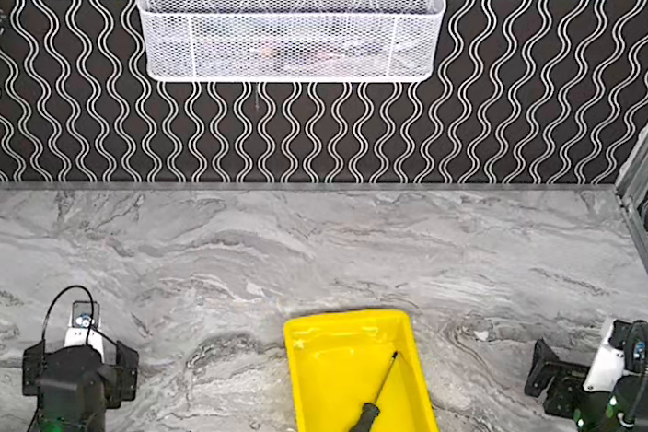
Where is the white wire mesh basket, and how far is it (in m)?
(304, 23), 0.614 m
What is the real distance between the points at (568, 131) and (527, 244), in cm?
20.7
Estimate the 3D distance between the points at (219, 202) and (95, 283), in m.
0.259
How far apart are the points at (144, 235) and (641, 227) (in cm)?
88.8
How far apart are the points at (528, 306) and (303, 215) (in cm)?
39.4
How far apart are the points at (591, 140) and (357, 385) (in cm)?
62.3
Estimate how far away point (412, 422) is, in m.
0.935
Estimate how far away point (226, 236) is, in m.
1.160
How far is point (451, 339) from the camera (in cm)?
103.3
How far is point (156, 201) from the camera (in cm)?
120.9
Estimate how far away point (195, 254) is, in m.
1.137
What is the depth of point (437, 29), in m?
0.895
